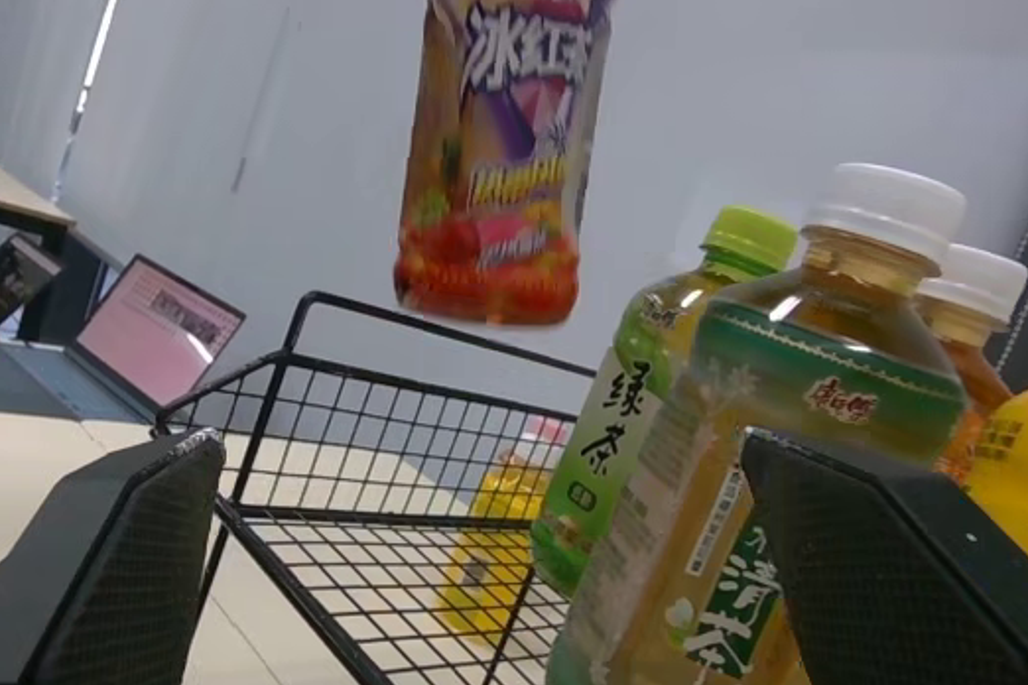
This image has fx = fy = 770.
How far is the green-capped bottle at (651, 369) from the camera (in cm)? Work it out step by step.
Actual size ≈ 15.1 cm
Opposite edges: (534, 549), (754, 211)
Size in the image = √((754 − 534)² + (549 − 211)²) = 403 px
Depth = focal length × actual size ÷ size in the image = 770 × 15.1 ÷ 403 = 28.9 cm
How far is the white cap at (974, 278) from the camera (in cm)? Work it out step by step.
Actual size ≈ 1.8 cm
Opposite edges: (964, 305), (985, 252)
Size in the image = √((985 − 964)² + (305 − 252)²) = 57 px
Depth = focal length × actual size ÷ size in the image = 770 × 1.8 ÷ 57 = 24.3 cm
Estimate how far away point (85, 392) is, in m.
1.20
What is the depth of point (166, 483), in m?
0.08
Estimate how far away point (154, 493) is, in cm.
7.8
